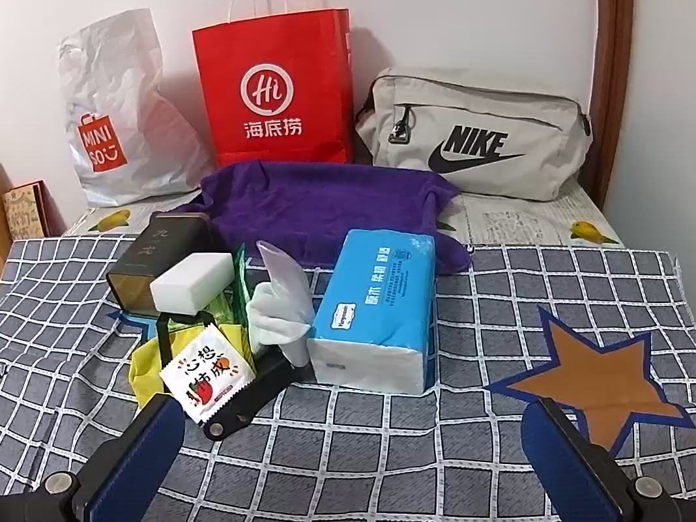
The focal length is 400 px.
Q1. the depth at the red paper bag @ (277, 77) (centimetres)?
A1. It's 54.0 centimetres away.

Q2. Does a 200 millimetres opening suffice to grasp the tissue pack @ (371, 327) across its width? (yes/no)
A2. Yes.

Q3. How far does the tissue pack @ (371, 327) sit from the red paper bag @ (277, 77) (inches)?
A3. Approximately 17.3 inches.

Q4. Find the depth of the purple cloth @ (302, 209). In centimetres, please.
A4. 55.2 centimetres, roughly.

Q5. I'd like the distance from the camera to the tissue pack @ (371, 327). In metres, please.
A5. Roughly 0.297 metres from the viewpoint.

